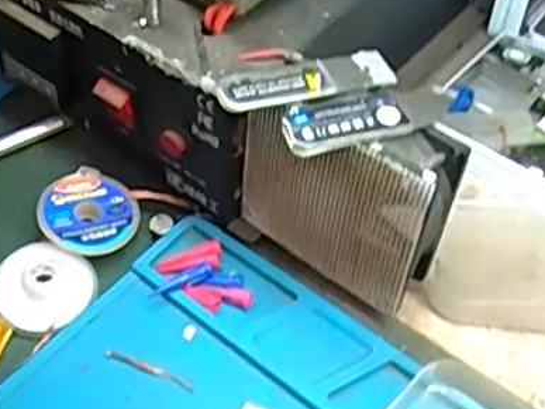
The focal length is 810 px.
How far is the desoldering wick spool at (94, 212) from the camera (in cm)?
37.0
